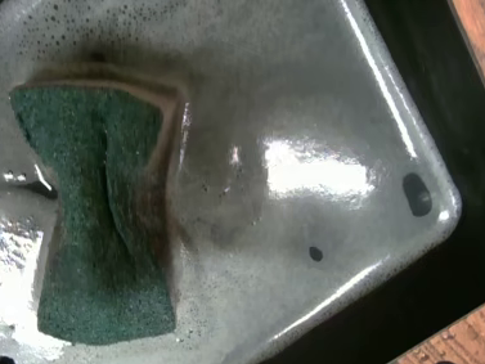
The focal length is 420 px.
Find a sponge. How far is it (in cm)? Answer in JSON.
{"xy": [94, 122], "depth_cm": 12.5}
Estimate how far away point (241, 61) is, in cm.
14.8
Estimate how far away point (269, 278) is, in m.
0.181
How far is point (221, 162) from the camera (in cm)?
16.1
